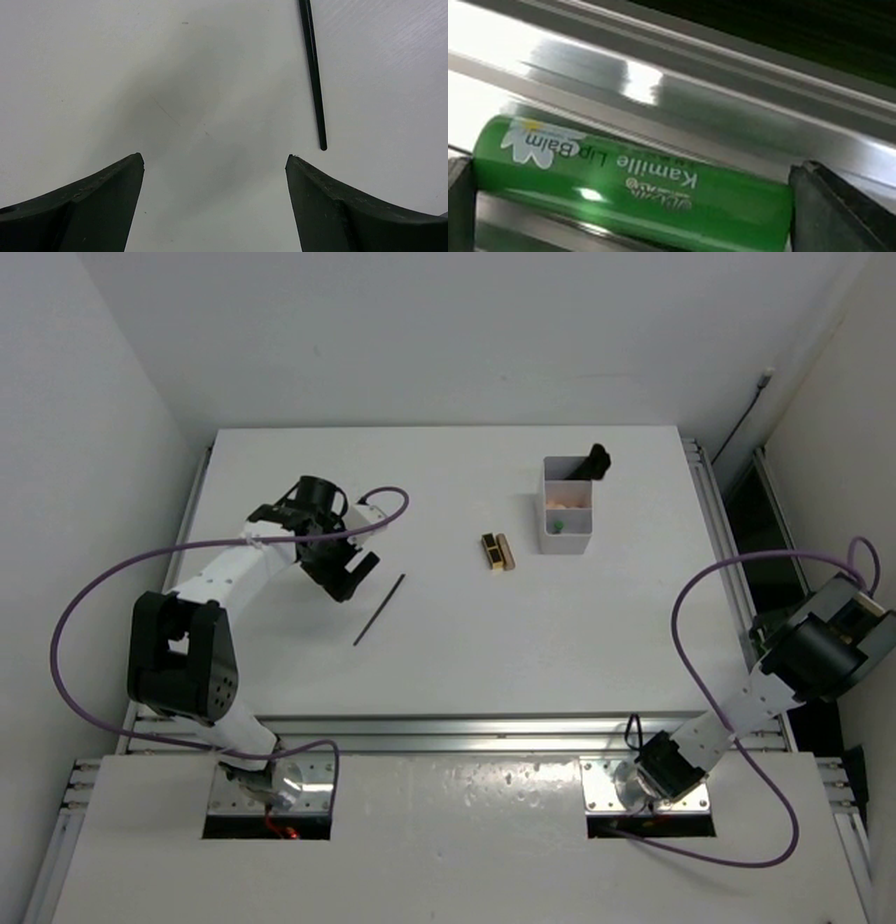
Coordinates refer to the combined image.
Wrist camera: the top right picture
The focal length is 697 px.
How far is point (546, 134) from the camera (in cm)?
14.4
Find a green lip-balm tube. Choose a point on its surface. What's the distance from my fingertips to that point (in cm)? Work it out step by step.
Where the fingertips would meet: at (634, 182), depth ≈ 14.9 cm
Green lip-balm tube: at (653, 185), depth ≈ 13.9 cm
Forward = object depth − fingertip depth = 13.9 − 14.9 = -1.0 cm
Right of the fingertips ≈ 0.4 cm
Down from the fingertips ≈ -0.1 cm
Distance = √(forward² + right² + down²) = √((-1.0)² + 0.4² + (-0.1)²) = 1.1 cm
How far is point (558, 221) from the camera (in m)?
0.153
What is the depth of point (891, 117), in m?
0.151
